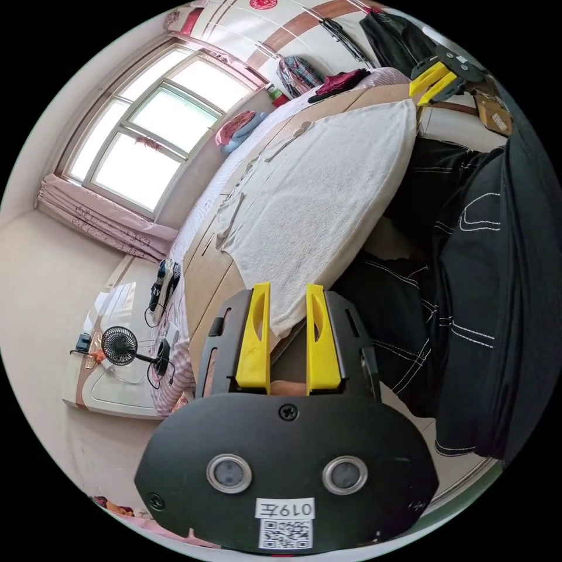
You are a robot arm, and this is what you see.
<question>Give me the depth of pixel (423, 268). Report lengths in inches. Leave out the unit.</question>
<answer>10.2</answer>
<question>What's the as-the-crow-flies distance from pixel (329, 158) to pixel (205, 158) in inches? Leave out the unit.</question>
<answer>139.6</answer>
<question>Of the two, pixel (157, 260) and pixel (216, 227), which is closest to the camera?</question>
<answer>pixel (216, 227)</answer>
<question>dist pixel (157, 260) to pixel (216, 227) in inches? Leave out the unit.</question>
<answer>110.2</answer>
